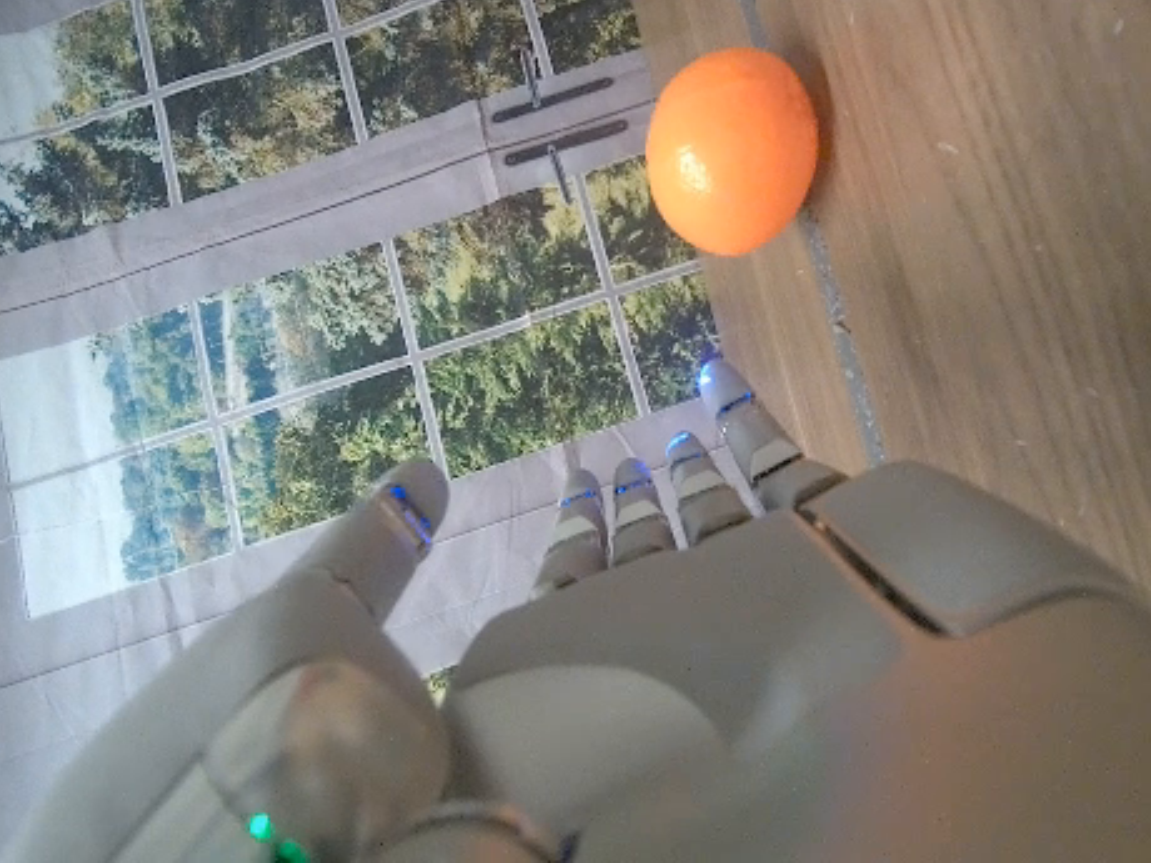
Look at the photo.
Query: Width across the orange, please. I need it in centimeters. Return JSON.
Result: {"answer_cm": 7.0}
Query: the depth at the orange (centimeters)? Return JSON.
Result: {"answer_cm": 21.9}
